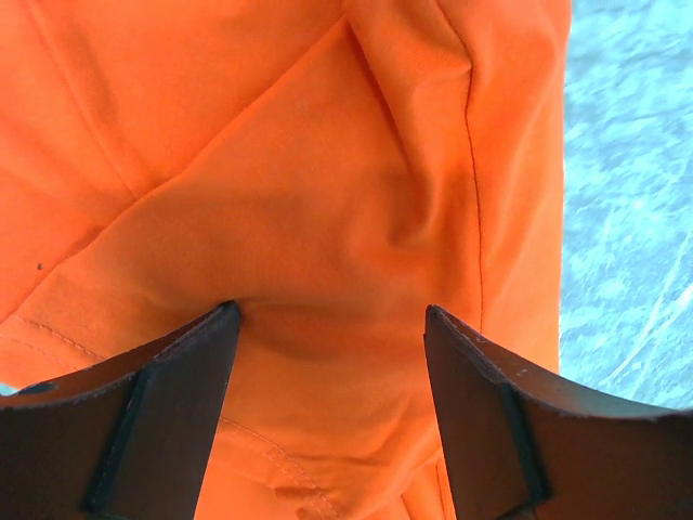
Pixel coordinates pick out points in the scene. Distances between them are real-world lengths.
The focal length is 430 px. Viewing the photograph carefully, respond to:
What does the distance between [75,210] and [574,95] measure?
0.653ft

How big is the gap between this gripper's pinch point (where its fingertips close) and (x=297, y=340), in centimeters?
1.8

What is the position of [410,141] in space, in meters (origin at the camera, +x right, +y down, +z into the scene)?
(0.023, -0.042, 0.146)

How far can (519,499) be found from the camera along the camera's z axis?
71mm

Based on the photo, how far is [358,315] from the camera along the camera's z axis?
158mm

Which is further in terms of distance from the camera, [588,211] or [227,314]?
[588,211]

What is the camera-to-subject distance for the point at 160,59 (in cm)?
12.1

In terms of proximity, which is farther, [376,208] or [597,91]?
[597,91]

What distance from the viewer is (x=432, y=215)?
0.514 feet

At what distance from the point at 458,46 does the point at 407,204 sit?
0.181ft

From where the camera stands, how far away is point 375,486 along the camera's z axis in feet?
0.623

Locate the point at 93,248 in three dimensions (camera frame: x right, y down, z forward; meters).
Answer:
(-0.076, -0.004, 0.128)

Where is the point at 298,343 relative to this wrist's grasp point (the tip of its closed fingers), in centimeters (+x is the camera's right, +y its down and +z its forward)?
(-1.1, 1.2, 0.8)

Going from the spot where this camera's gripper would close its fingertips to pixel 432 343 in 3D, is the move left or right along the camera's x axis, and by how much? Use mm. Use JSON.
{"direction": "right", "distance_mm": 34}

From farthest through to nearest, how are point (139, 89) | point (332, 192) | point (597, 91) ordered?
point (597, 91) → point (332, 192) → point (139, 89)

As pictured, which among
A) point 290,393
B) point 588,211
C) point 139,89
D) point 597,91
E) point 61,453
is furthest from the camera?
point 588,211

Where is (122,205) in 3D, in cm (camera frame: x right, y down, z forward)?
(-6.9, -1.8, 13.1)

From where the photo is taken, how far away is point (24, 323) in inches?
5.06

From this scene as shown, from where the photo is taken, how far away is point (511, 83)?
0.151m

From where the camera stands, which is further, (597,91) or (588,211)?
(588,211)

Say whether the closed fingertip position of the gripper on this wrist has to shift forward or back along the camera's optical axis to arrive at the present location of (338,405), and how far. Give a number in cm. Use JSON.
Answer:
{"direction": "forward", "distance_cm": 2.0}

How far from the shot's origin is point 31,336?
0.426 ft

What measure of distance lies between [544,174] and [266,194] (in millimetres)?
112

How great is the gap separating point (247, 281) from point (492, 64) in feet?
0.370

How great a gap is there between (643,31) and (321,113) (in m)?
0.159

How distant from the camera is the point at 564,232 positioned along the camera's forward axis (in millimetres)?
209

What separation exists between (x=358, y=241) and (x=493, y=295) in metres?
0.064
